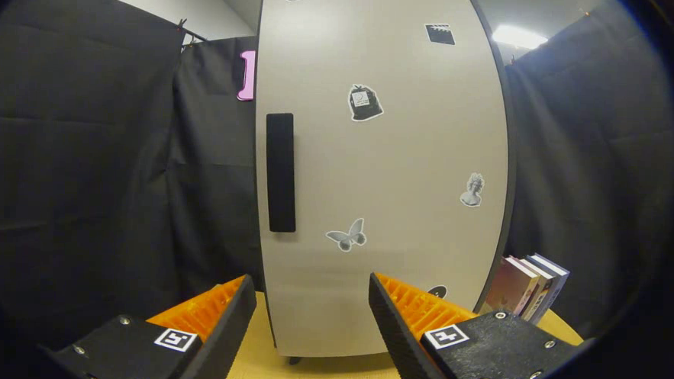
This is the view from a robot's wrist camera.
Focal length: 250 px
How far is pixel [376, 90] to the cabinet @ [382, 155]?
[A] 0.101 meters
[B] 0.067 meters
Answer:
B
the cabinet @ [382, 155] further than 0.1 meters from cam
[A] Yes
[B] No
Answer:
A
Can you tell how far pixel [170, 268] is from the camera?
[A] 0.230 meters
[B] 0.121 meters
[C] 0.435 meters
[D] 0.826 meters
Answer:
D
What's the straight distance from pixel [176, 145] over to pixel [521, 202]?
[A] 2.946 meters
[B] 10.414 meters
[C] 5.539 meters
[D] 1.567 meters
Answer:
D
What is the range offset of pixel [176, 145] behind pixel [458, 216]?
[A] 0.659 meters
[B] 0.180 meters
[C] 0.344 meters
Answer:
A
